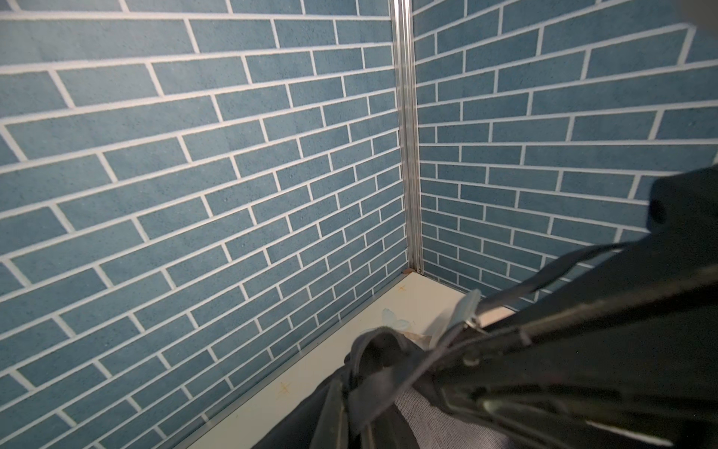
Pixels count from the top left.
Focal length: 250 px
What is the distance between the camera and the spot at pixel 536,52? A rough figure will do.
about 16 inches
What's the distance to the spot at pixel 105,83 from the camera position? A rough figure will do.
about 12 inches
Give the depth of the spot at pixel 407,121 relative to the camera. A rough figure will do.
about 24 inches
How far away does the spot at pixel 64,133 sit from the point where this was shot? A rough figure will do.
about 11 inches
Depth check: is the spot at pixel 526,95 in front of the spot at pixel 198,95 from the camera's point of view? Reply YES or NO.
NO
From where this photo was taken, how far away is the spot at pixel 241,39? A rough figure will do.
about 15 inches
